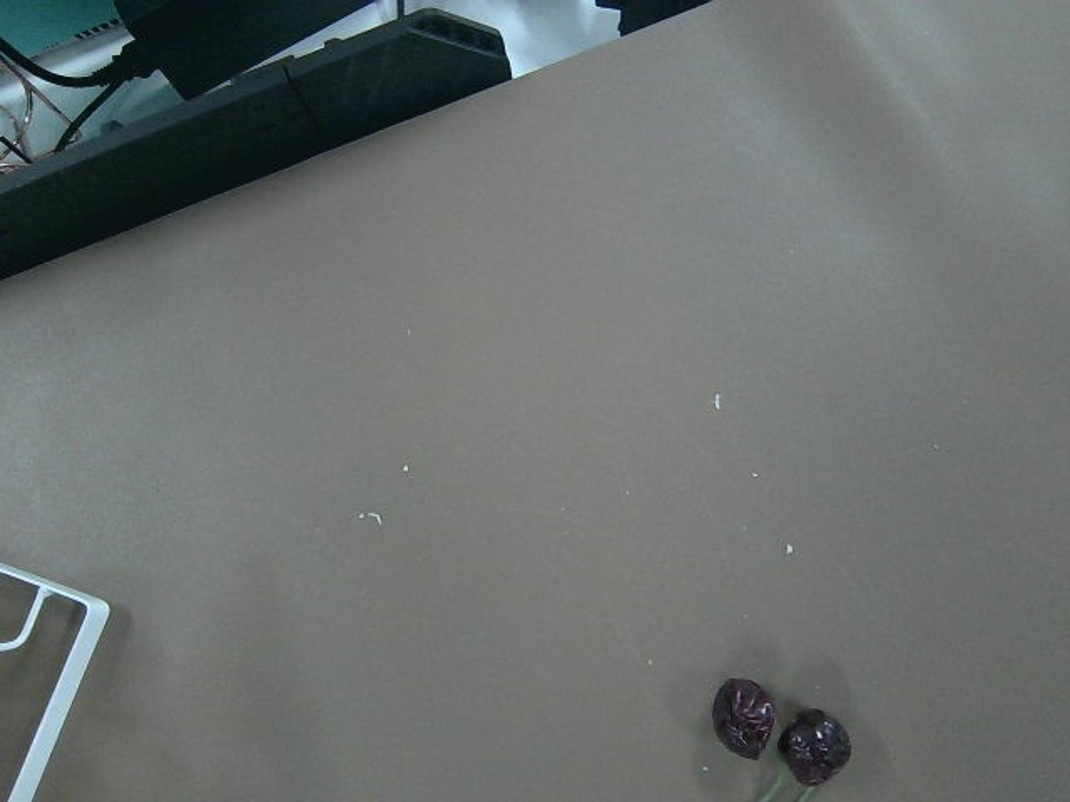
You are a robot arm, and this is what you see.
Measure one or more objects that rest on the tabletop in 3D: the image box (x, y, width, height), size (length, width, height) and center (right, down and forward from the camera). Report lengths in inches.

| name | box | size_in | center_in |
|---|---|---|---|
| dark red cherry | [712, 678, 64, 82] | [1.1, 0.9, 1.0] | [3.2, 4.9, 12.1] |

